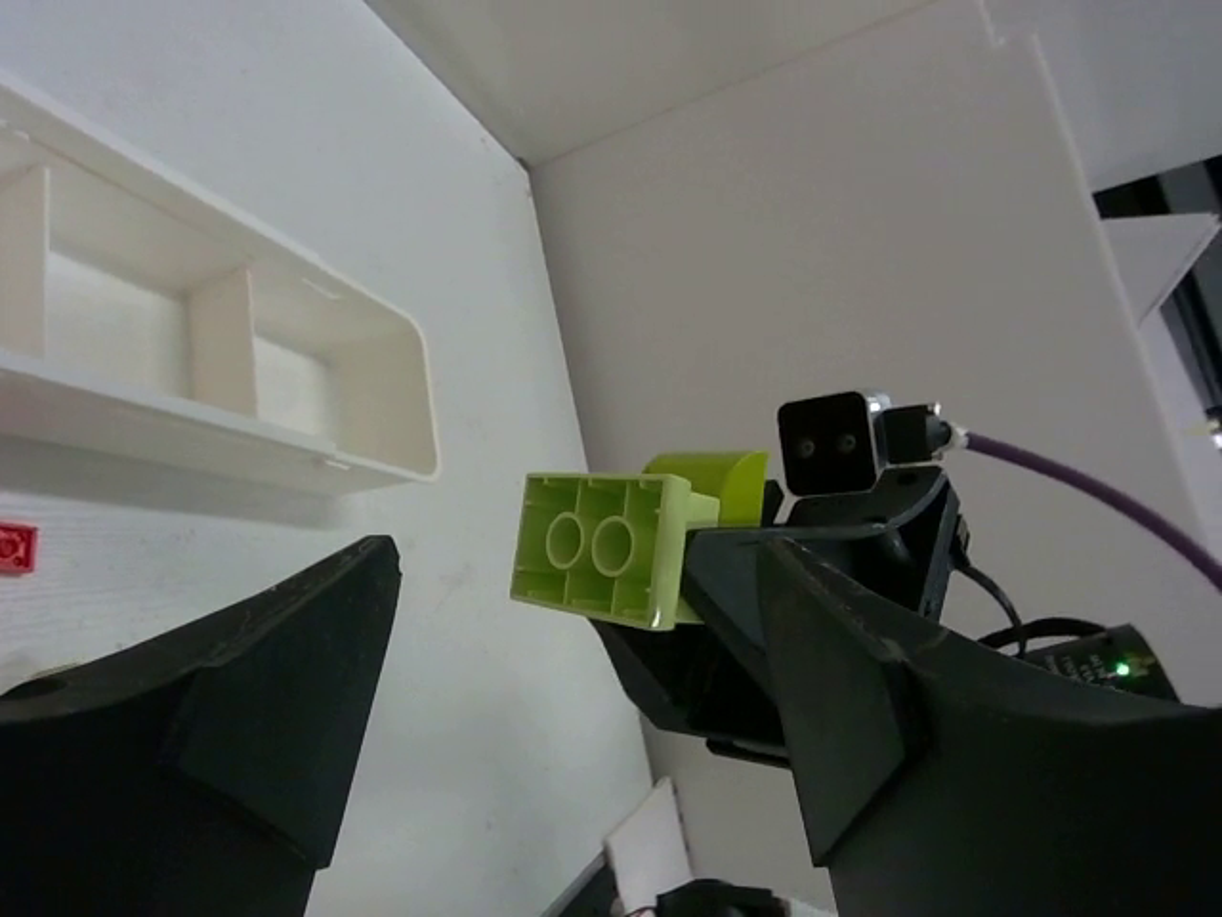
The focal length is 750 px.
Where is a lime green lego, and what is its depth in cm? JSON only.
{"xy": [600, 535], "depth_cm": 16.7}
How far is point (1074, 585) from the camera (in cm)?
68.3
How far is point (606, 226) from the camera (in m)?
0.869
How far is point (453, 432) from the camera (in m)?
0.550
